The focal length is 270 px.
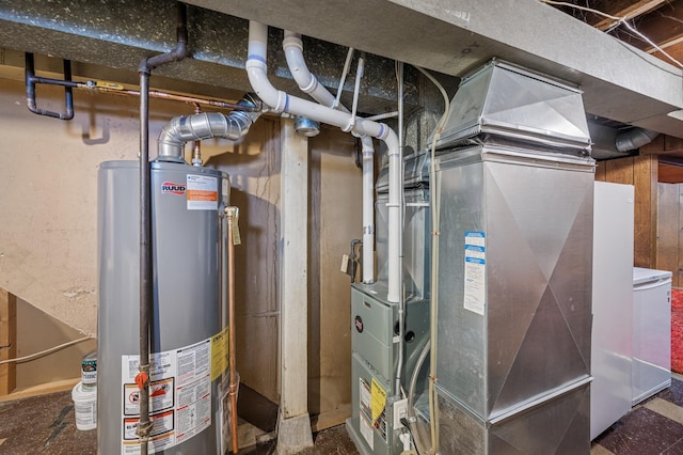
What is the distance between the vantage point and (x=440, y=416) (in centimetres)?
122

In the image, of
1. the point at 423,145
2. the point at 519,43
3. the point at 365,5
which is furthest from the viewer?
the point at 423,145

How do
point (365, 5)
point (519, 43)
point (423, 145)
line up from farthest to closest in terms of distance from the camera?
point (423, 145) → point (519, 43) → point (365, 5)

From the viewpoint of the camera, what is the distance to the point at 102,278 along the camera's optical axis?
1.17 m

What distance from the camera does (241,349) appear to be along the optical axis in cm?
191

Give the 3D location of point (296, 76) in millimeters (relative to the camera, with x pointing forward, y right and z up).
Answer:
(1156, -196, 653)

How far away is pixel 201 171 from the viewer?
1.25 meters

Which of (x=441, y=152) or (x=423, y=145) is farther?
(x=423, y=145)

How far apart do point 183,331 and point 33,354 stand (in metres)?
1.57

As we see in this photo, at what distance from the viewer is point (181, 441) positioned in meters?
1.19

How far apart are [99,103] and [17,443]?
2.07 m

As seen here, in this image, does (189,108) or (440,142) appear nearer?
(440,142)

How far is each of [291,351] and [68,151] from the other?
6.18 ft

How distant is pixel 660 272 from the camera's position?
223 cm

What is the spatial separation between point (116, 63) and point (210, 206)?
0.72 m

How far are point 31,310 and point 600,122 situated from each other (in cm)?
489

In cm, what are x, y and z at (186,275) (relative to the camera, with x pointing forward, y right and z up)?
(122, -71, -22)

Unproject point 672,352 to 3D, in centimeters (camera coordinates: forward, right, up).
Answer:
(254, 315, -119)

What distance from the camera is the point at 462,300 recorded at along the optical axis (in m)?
1.13

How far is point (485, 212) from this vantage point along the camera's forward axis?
1032 mm

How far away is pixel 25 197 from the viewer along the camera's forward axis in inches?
63.1

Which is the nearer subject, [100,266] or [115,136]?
[100,266]

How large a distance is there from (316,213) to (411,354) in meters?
1.12
